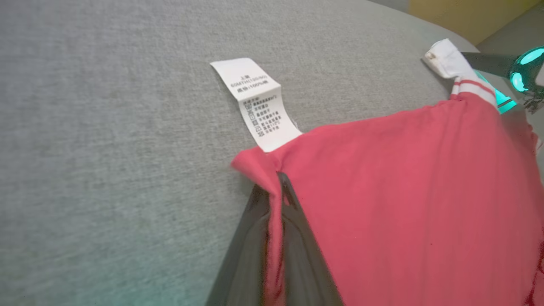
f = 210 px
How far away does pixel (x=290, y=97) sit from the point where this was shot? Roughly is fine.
It's 13 cm away.
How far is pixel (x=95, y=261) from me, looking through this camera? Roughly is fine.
Close to 7 cm.
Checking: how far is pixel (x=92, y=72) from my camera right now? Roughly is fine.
It's about 9 cm away.
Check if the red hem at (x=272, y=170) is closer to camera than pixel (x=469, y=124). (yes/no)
yes
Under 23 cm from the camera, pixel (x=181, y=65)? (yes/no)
yes
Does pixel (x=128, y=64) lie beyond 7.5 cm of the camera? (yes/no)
yes
